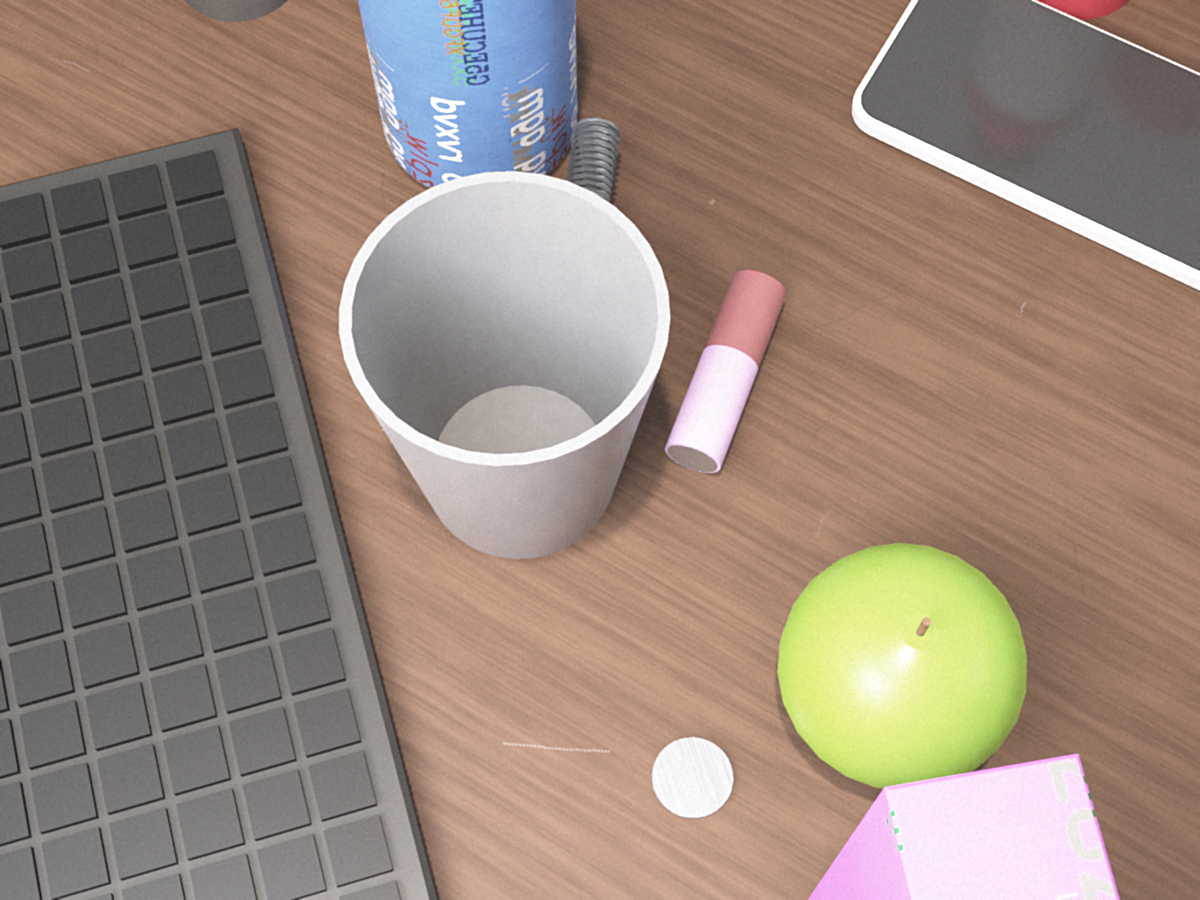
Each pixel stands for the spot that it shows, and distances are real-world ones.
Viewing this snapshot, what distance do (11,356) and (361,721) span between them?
165 millimetres

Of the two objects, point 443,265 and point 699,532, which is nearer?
point 443,265

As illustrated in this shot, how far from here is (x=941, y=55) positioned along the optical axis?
609 mm

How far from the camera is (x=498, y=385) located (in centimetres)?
56.2

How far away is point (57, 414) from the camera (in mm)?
546

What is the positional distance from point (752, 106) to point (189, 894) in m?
0.32

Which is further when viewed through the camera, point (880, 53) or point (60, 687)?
point (880, 53)

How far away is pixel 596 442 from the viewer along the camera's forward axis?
0.45m

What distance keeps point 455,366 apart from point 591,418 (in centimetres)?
4.8

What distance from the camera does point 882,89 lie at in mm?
604

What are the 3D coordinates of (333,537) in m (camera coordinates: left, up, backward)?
(0.080, -0.026, -0.533)

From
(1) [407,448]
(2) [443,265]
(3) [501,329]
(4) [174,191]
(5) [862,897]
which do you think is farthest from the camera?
(4) [174,191]

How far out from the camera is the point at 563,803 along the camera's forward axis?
0.52m

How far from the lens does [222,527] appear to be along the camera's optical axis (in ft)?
1.75

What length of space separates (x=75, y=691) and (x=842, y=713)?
22.1 centimetres

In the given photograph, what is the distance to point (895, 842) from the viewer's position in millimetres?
348

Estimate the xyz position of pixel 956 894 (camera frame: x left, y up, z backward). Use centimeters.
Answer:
(-6.8, -8.5, -34.1)
